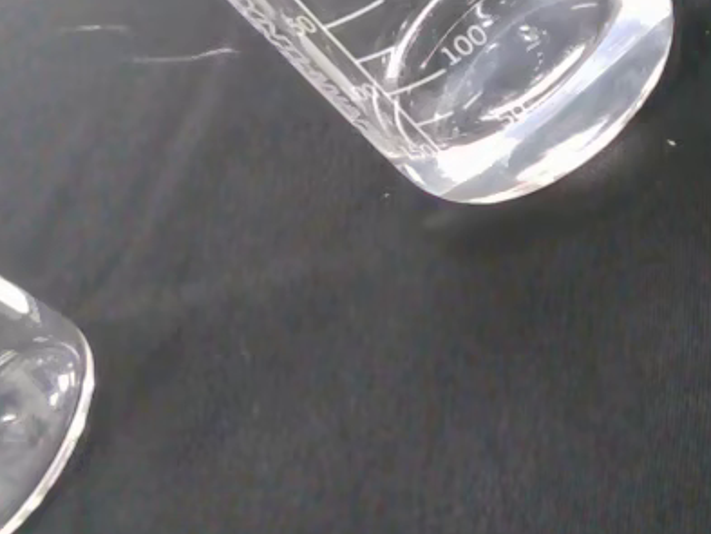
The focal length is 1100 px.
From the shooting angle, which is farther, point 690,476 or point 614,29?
point 614,29

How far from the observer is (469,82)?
0.191 metres

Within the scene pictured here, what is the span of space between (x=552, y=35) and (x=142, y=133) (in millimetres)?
167

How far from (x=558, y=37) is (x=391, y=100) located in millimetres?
31

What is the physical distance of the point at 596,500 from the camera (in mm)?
162

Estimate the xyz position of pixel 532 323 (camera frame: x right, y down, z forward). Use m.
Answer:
(0.030, 0.010, 0.188)

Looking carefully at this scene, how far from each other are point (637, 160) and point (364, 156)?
0.072 metres

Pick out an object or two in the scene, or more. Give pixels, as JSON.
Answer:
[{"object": "graduated beaker", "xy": [503, 11]}]

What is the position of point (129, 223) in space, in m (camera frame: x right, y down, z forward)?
(-0.060, -0.012, 0.298)

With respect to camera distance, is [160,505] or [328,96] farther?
[160,505]

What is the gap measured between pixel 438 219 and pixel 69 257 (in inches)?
5.12

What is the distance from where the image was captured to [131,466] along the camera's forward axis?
237 mm

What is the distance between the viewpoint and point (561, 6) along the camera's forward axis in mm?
187

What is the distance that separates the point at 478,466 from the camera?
179 mm

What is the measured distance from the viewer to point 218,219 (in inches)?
10.71

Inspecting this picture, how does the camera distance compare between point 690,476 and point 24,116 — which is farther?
point 24,116

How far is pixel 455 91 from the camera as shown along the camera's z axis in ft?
0.630

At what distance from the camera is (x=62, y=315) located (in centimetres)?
26.9
